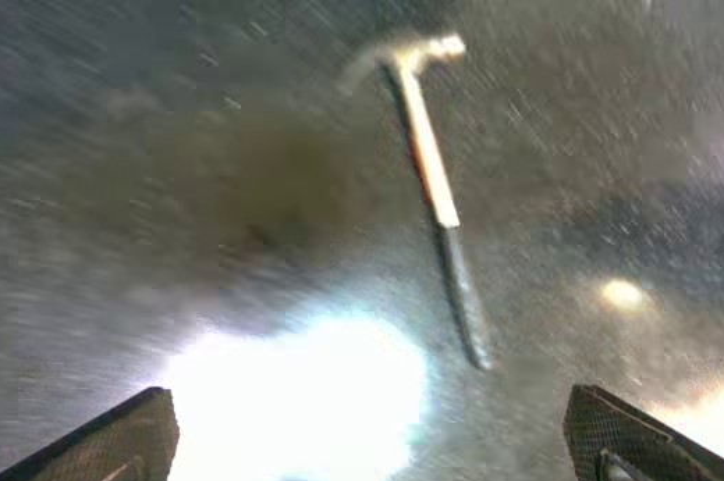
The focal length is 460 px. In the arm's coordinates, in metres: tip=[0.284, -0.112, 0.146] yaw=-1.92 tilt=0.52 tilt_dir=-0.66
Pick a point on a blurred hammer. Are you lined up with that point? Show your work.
Blurred hammer: pixel (435, 195)
Going straight down, the gripper lands at: (327, 308)
Gap right in the picture ≈ 0.059 m
Gap up in the picture ≈ 0.064 m
Picture right, in the arm's axes = (cos(yaw), sin(yaw)) = (cos(-1.92), sin(-1.92)) = (-0.342, -0.940)
Picture up, in the arm's axes = (-sin(yaw), cos(yaw)) = (0.940, -0.342)
Move = gap right × picture right + gap up × picture up = 0.059 × (-0.342, -0.940) + 0.064 × (0.940, -0.342) = (0.040, -0.077) m
Target = tip + move = (0.284, -0.112) + (0.040, -0.077) = (0.324, -0.189) m
Length of the move = √(0.040² + (-0.077)²) = 0.087 m
Lined up (within 0.02 m)? 0.087 ≥ 0.02, so no
